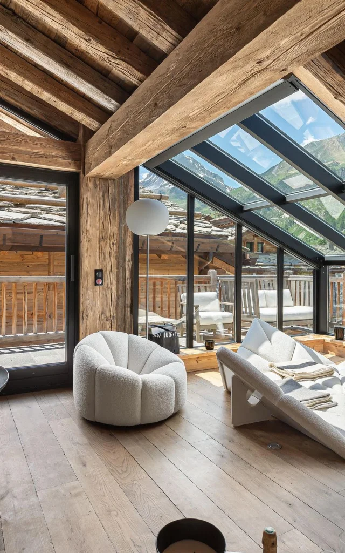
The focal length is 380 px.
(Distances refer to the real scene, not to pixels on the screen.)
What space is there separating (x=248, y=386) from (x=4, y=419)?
6.52 feet

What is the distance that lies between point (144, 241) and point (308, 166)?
1.95 metres

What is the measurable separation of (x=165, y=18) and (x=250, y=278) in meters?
3.66

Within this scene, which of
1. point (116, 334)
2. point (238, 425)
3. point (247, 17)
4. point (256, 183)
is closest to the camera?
point (247, 17)

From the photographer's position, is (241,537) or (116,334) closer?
(241,537)

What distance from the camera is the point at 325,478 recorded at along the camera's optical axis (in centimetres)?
223

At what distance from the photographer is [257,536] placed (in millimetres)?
1718

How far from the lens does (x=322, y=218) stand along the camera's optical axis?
4.73 m

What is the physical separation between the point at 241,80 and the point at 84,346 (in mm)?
2315

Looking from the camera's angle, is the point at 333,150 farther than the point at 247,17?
Yes

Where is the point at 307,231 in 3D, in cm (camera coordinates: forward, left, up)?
(522, -186, 61)

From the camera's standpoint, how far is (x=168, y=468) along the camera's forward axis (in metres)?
2.34

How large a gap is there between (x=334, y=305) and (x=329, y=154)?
115 inches

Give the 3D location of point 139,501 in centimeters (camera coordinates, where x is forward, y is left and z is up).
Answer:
(200, 17, -119)

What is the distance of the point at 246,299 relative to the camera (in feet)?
17.5

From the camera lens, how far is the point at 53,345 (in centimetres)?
409

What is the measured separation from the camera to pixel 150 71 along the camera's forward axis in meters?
2.69

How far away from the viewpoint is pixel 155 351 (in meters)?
3.58

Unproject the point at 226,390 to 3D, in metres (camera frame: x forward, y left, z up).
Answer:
(3.78, -0.54, -1.13)

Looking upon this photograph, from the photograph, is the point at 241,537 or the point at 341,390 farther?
the point at 341,390

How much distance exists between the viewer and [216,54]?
6.16ft

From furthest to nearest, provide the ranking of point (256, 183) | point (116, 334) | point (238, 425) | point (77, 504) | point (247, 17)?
point (256, 183) > point (116, 334) > point (238, 425) > point (77, 504) > point (247, 17)

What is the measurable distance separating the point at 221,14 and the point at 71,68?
160 cm
